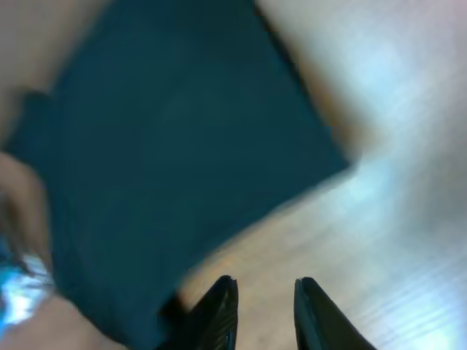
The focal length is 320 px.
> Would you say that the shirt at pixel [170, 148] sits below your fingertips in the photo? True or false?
false
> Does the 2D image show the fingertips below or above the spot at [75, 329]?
above
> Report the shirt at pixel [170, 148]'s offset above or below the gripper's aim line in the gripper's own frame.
down: 3.3in
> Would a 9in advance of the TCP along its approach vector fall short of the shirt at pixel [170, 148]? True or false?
true
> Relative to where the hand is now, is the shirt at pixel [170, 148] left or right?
left
